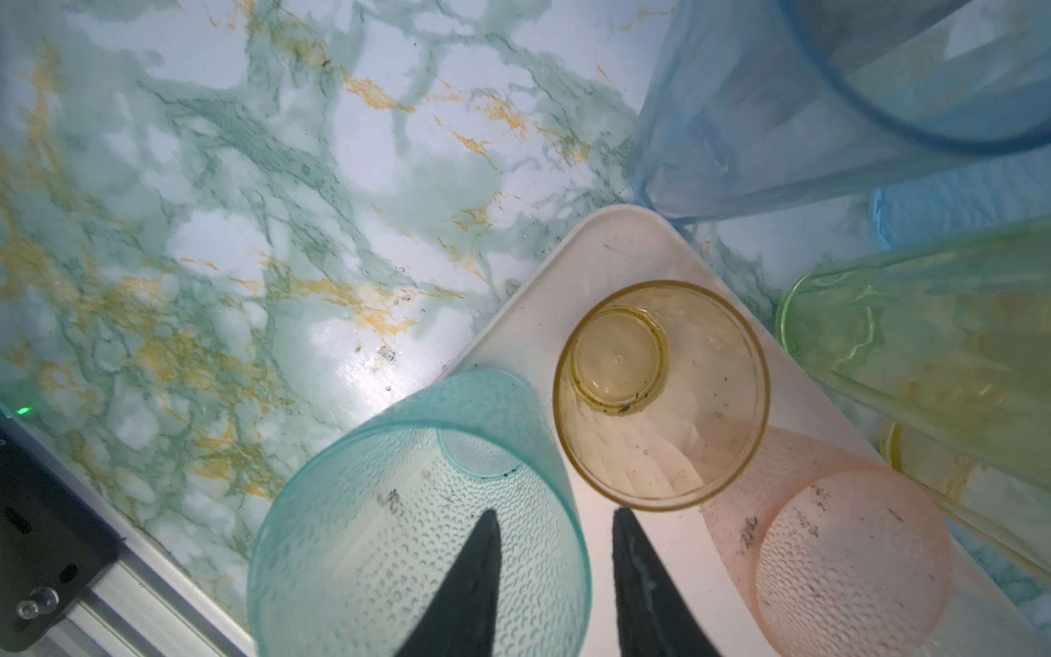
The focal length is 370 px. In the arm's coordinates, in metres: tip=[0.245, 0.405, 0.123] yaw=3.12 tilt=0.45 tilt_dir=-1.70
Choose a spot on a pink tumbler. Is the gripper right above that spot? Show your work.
Pink tumbler: at (841, 547)
Going straight down, the gripper lands at: (540, 411)
Gap right in the image ≈ 0.135 m
Gap up in the image ≈ -0.049 m
Image right, in the arm's axes = (cos(yaw), sin(yaw)) = (cos(3.12), sin(3.12)) = (-1.000, 0.022)
Image up, in the arm's axes = (-sin(yaw), cos(yaw)) = (-0.022, -1.000)
Move = gap right · image right + gap up · image up = 0.135 · (-1.000, 0.022) + (-0.049) · (-0.022, -1.000) = (-0.134, 0.052) m
New position = tip + move = (0.245, 0.405) + (-0.134, 0.052) = (0.111, 0.457) m
Length of the move = √((-0.134)² + 0.052²) = 0.144 m
Lined up (within 0.02 m)? 0.144 ≥ 0.02, so no
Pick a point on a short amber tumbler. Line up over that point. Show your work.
Short amber tumbler: at (666, 398)
Going straight down, the gripper lands at: (540, 411)
Gap right in the image ≈ 0.063 m
Gap up in the image ≈ 0.010 m
Image right, in the arm's axes = (cos(yaw), sin(yaw)) = (cos(3.12), sin(3.12)) = (-1.000, 0.022)
Image up, in the arm's axes = (-sin(yaw), cos(yaw)) = (-0.022, -1.000)
Move = gap right · image right + gap up · image up = 0.063 · (-1.000, 0.022) + 0.010 · (-0.022, -1.000) = (-0.063, -0.009) m
New position = tip + move = (0.245, 0.405) + (-0.063, -0.009) = (0.182, 0.396) m
Length of the move = √((-0.063)² + (-0.009)²) = 0.064 m
Already lined up (within 0.02 m)? 0.064 ≥ 0.02, so no
